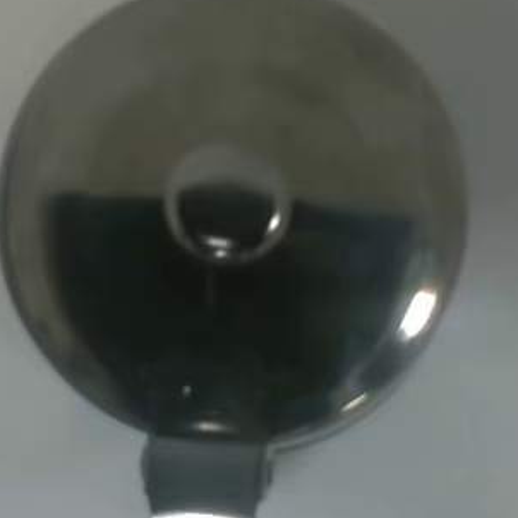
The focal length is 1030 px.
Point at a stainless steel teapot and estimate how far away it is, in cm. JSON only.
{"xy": [234, 184], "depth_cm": 14.6}
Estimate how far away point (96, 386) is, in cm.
15.9
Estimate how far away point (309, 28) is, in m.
0.156
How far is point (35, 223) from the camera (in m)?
0.157
